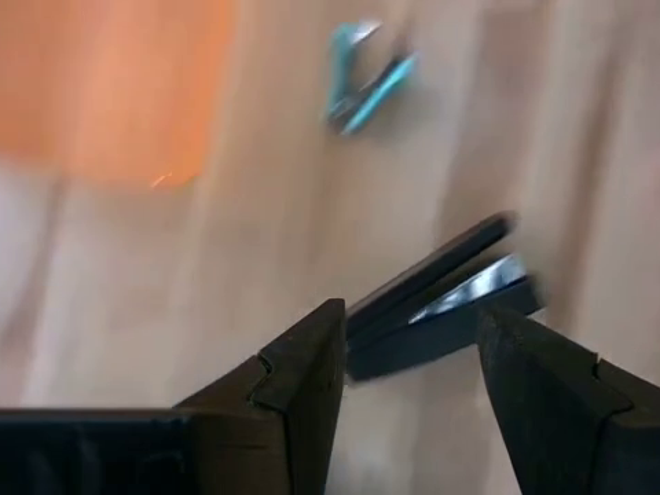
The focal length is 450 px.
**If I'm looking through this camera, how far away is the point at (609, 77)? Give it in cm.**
about 24.2 cm

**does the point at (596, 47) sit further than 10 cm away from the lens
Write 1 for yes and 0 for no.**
1

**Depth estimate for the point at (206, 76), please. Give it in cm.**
about 27.5 cm

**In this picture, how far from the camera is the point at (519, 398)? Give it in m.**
about 0.080 m

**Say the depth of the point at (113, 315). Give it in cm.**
about 28.0 cm

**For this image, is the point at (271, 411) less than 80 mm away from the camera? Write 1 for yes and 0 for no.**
1

